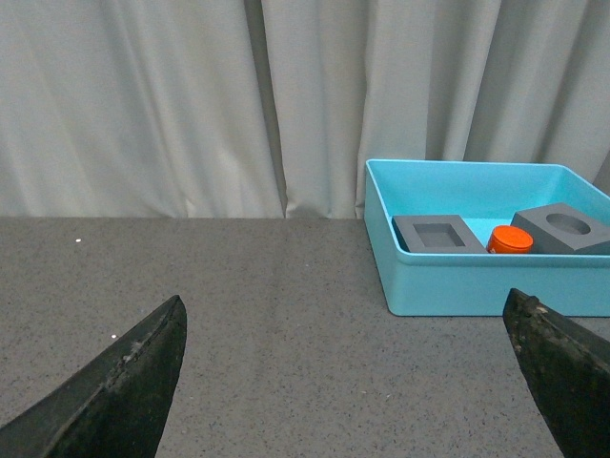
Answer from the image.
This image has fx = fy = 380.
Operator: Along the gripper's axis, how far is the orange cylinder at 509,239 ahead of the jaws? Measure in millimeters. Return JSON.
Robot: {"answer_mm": 330}
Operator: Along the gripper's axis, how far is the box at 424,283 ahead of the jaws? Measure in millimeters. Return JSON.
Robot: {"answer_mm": 257}
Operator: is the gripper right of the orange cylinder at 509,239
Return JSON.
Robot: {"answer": false}
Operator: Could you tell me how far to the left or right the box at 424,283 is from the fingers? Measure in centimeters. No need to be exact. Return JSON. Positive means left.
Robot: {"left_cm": -12}
